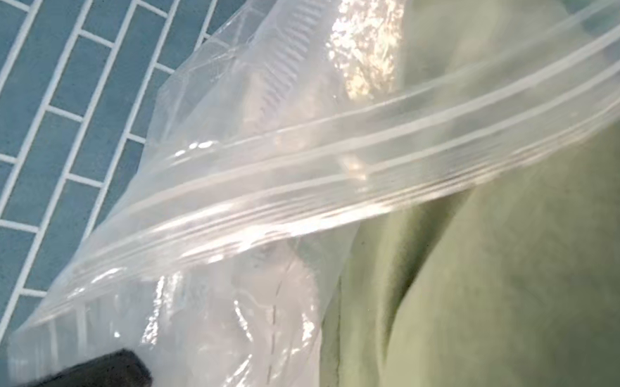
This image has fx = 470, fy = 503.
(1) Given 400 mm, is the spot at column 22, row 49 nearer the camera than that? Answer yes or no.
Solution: No
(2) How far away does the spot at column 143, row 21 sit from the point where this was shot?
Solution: 674 mm
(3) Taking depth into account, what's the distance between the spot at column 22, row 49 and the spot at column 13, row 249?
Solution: 208 mm
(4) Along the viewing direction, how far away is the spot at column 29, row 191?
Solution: 635 mm
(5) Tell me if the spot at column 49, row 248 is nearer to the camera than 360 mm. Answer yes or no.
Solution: No
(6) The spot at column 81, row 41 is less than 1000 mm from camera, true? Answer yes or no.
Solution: Yes
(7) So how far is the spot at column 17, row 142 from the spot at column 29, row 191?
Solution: 52 mm
